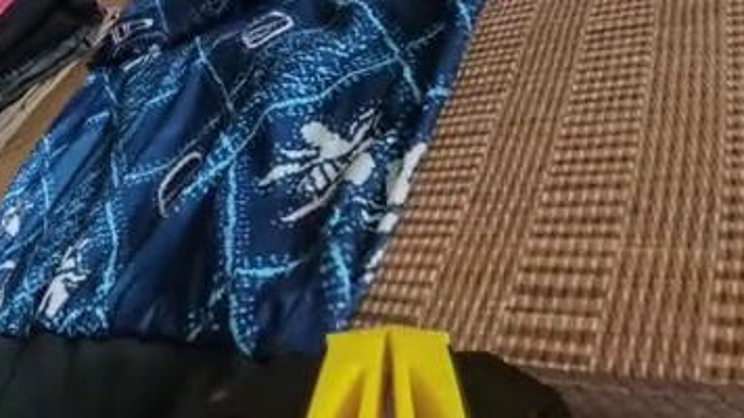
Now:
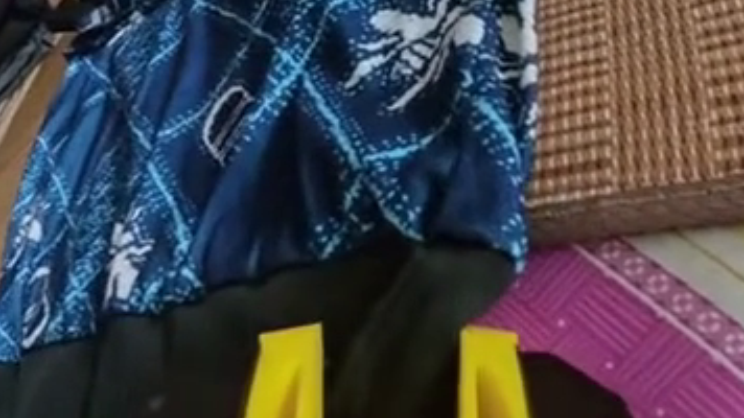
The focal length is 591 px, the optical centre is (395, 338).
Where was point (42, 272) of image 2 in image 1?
[8, 265]
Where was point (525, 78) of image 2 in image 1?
[382, 225]
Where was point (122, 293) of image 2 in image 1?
[50, 311]
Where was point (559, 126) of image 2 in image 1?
[393, 275]
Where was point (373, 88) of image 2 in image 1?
[278, 194]
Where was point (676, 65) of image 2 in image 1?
[505, 244]
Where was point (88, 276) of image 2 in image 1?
[38, 284]
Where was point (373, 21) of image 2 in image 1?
[303, 131]
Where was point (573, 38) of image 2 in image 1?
[440, 195]
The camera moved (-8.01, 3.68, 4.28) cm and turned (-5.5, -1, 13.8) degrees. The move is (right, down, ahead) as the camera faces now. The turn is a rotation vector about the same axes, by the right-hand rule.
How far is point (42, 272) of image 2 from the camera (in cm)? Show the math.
In image 1: (8, 265)
Lens distortion: too large to triangulate
Depth ≈ 56.2 cm
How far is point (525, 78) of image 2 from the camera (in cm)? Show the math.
In image 1: (382, 225)
Lens distortion: too large to triangulate
Depth ≈ 25.7 cm
